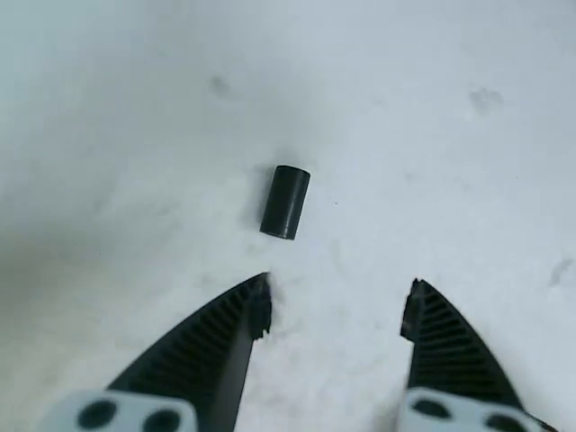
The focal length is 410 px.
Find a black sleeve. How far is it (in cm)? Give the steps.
Position in the image: (285, 202)
Opposite edges: (276, 236), (294, 167)
Span in the image = √((294 - 276)² + (236 - 167)²) = 71 px
Physical span ≈ 3.3 cm
Distance = focal length · physical span / span in the image = 410 · 3.3 / 71 = 19.1 cm
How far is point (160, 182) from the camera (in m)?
0.193
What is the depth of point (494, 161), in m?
0.232
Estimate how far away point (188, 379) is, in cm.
8.7
